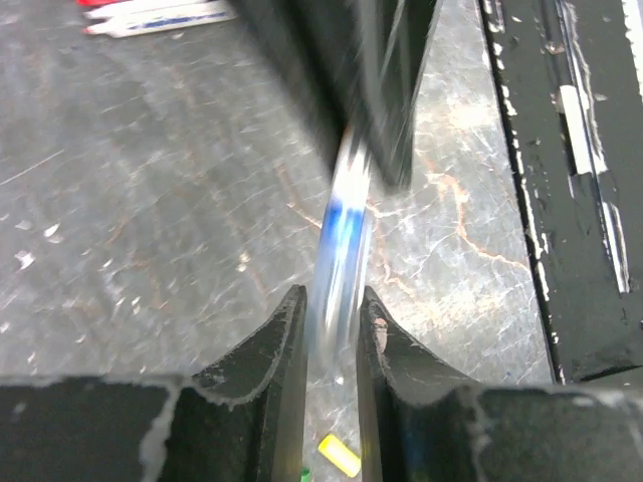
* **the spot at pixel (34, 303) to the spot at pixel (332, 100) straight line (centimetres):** 27.6
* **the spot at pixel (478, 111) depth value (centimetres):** 32.4
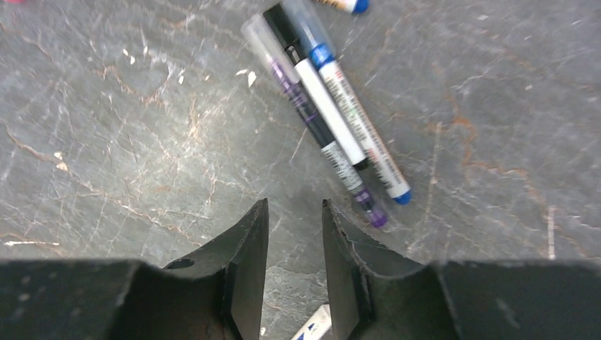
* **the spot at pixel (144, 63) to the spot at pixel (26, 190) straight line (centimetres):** 10.8
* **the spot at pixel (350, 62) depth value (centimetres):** 18.2
